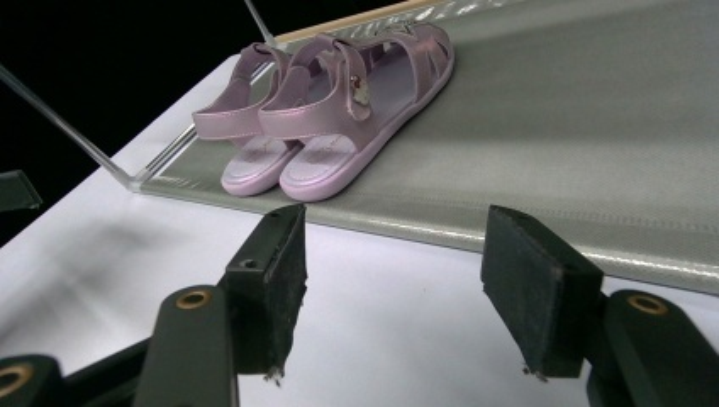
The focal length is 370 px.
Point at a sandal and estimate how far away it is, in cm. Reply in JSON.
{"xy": [390, 75], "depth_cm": 28.0}
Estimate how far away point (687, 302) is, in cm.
11.5
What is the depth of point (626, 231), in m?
0.134
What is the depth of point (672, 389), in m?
0.048
